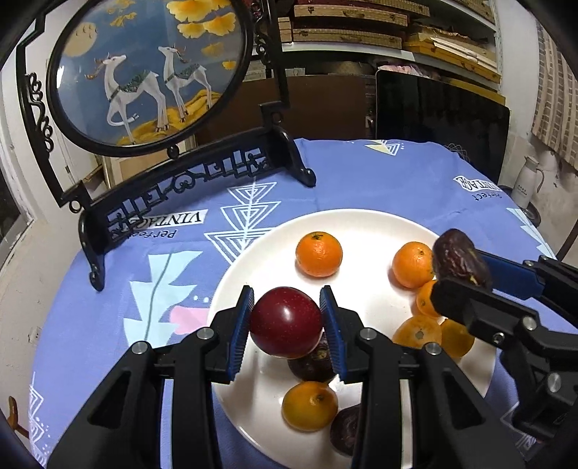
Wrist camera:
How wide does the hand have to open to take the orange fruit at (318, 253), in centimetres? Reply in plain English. The physical width of the orange fruit at (318, 253) comes out to 4.4 centimetres.
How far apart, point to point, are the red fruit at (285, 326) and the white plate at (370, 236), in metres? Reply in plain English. Taking depth into account, the red fruit at (285, 326) and the white plate at (370, 236) are 0.173 metres apart.
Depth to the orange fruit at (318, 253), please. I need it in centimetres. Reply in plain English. The orange fruit at (318, 253) sits 19.8 centimetres from the camera.
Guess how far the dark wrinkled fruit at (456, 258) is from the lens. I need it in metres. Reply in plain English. The estimated depth of the dark wrinkled fruit at (456, 258) from the camera is 0.077 metres.
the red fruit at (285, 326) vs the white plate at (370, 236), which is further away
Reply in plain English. Between the white plate at (370, 236) and the red fruit at (285, 326), the one that lies farther from the camera is the white plate.
